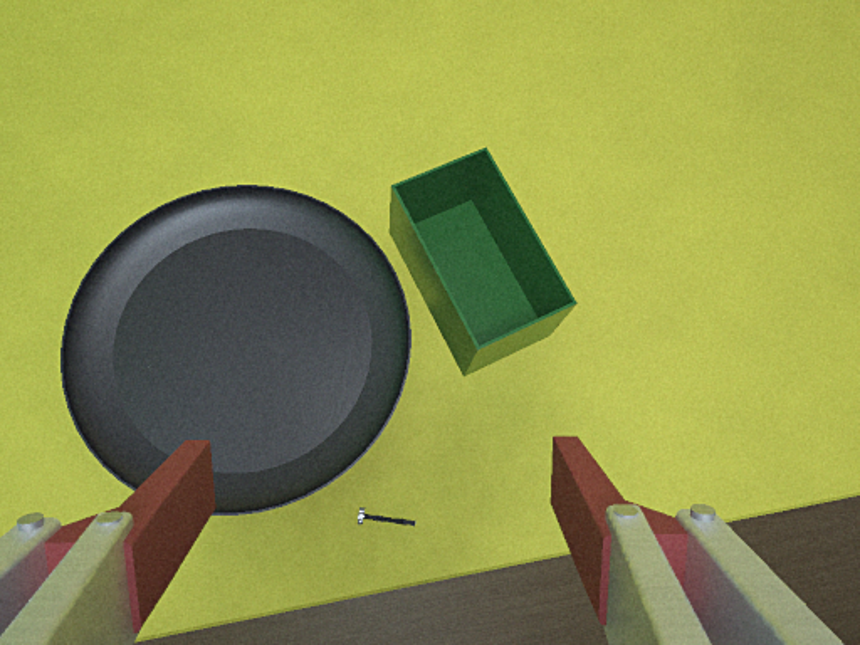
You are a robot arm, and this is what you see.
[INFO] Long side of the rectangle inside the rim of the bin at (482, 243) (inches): 4 inches
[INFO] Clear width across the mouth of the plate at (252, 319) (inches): 8 inches
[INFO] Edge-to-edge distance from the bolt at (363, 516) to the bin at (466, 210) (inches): 3 inches
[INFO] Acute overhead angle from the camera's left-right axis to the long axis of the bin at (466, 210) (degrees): 64 degrees
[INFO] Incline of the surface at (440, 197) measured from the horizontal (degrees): 90 degrees
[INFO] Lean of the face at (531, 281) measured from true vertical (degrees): 0 degrees
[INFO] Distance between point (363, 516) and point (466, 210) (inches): 8 inches
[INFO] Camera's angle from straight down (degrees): 18 degrees
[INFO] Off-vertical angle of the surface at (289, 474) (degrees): 73 degrees
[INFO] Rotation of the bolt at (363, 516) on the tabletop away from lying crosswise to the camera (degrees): 8 degrees
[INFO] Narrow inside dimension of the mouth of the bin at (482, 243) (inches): 2 inches
